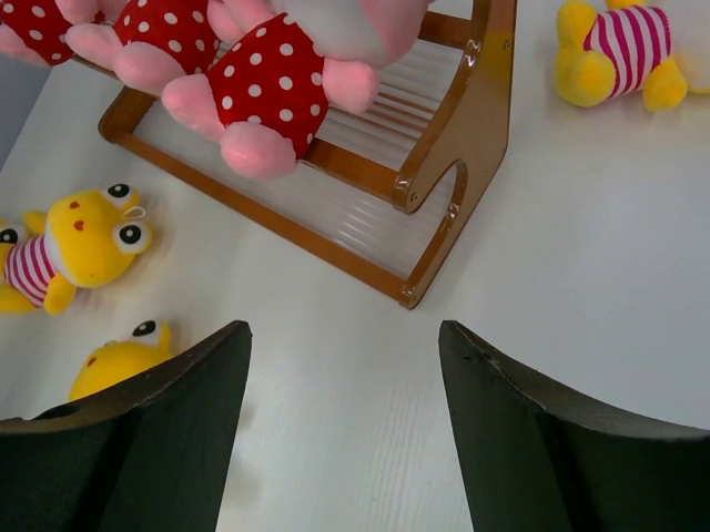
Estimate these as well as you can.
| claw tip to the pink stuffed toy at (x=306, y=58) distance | 8 inches. |
